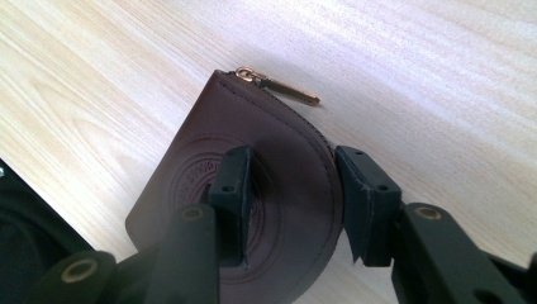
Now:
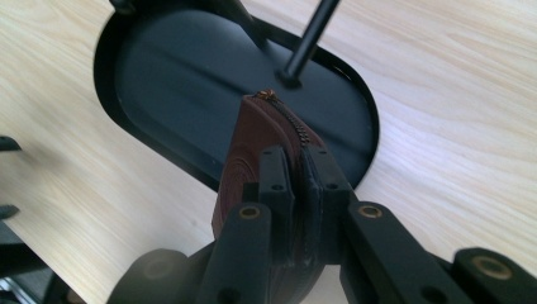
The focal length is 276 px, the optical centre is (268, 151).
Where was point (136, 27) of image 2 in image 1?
out of view
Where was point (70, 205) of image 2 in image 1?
out of view
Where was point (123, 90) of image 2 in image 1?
out of view
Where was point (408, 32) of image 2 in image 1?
out of view
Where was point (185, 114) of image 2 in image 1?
out of view
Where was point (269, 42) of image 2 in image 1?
out of view
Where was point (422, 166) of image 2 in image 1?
out of view
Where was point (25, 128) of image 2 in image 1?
out of view
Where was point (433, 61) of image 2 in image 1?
out of view
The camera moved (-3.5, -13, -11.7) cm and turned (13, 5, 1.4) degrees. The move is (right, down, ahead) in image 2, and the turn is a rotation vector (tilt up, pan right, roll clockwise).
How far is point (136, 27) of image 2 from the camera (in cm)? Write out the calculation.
Match in image 1: out of view, so can't triangulate
Estimated depth ≈ 30.6 cm
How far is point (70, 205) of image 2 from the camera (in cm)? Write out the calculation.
Match in image 1: out of view, so can't triangulate
Estimated depth ≈ 31.7 cm
